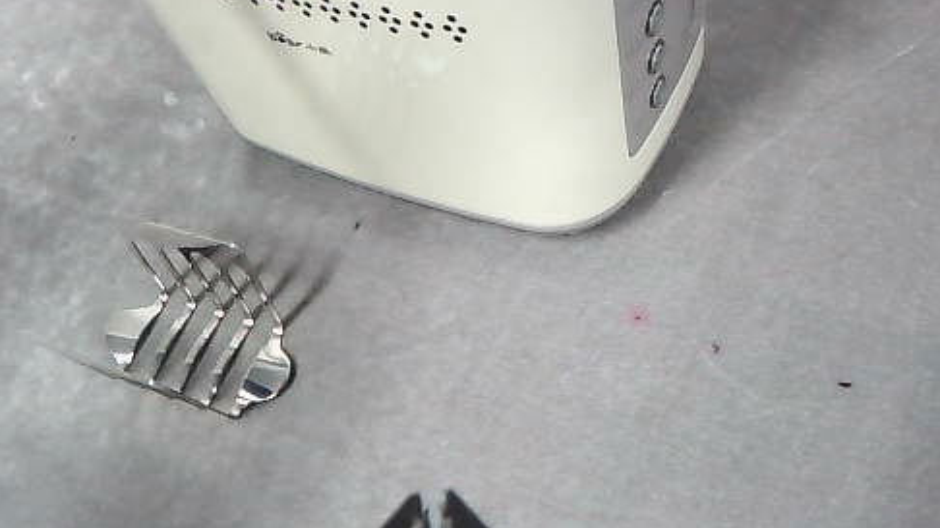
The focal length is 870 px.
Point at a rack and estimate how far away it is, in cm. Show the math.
Position in the image: (202, 322)
Endpoints: (183, 401), (232, 244)
Size in pixels = √((232 - 183)² + (401 - 244)²) = 164 px
Physical size ≈ 9.2 cm
Distance from the camera = focal length × physical size / size in pixels = 870 × 9.2 / 164 = 48.8 cm
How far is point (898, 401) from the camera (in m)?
0.358
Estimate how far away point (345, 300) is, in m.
0.448
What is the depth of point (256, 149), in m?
0.510
